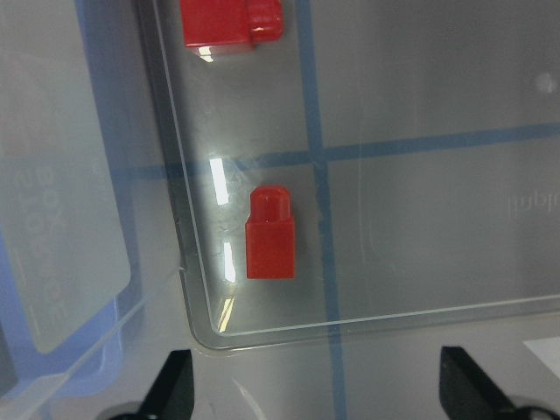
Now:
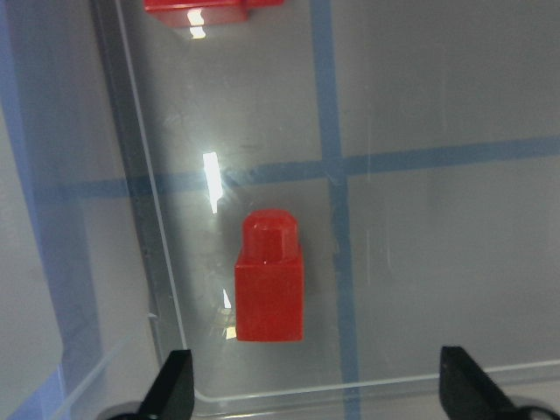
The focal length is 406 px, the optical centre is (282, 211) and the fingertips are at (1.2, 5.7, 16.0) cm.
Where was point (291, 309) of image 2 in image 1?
[285, 254]
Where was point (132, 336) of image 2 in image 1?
[165, 285]
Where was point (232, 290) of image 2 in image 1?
[242, 244]
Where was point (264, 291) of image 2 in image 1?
[267, 242]
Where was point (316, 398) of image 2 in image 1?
[307, 333]
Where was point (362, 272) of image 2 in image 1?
[340, 234]
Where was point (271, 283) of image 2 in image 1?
[272, 236]
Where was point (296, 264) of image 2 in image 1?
[289, 222]
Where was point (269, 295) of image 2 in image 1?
[270, 245]
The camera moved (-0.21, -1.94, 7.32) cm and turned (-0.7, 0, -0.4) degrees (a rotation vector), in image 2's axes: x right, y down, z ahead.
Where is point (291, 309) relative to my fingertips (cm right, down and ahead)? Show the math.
Match in image 1: (285, 254)
Lens distortion: small
Corrected for the turn = (285, 254) rotated by (0.7, 0, 0.4) degrees = (285, 249)
Parallax in y = 249 − 309 = -60 px
Pixels from centre = 249 − 211 = 38 px
Depth = (focal length × move down − pixels from centre × move ahead) ÷ parallax = (406 × (-1.94) − 38 × 7.32) ÷ (-60) = (-787.64 − 278.16) ÷ (-60) = -1065.8 ÷ (-60) = 17.8 cm
Right of the camera = (x − centre x) × depth ÷ focal length = (291 − 282) × 17.8 ÷ 406 = 0.4 cm
Down from the camera = (y − centre y) × depth ÷ focal length = (309 − 211) × 17.8 ÷ 406 = 4.3 cm
From the fingertips = (right, down, depth) − fingertips = (0.4, 4.3, 17.8) − (1.2, 5.7, 16.0) = (-0.8, -1.4, 1.8) cm
Would closing now pinch that exact spot? no
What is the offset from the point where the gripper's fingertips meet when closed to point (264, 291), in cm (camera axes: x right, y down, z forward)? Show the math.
Match in image 1: (267, 242)
Lens distortion: small
Corrected for the turn = (267, 242) rotated by (0.7, 0, 0.4) degrees = (267, 237)
Parallax in y = 237 − 291 = -54 px
Pixels from centre = 237 − 211 = 26 px
Depth = (focal length × move down − pixels from centre × move ahead) ÷ parallax = (406 × (-1.94) − 26 × 7.32) ÷ (-54) = (-787.64 − 190.32) ÷ (-54) = -977.96 ÷ (-54) = 18.1 cm
Right of the camera = (x − centre x) × depth ÷ focal length = (264 − 282) × 18.1 ÷ 406 = -0.8 cm
Down from the camera = (y − centre y) × depth ÷ focal length = (291 − 211) × 18.1 ÷ 406 = 3.6 cm
From the fingertips = (right, down, depth) − fingertips = (-0.8, 3.6, 18.1) − (1.2, 5.7, 16.0) = (-2.0, -2.1, 2.1) cm
Would closing now pinch that exact spot? no
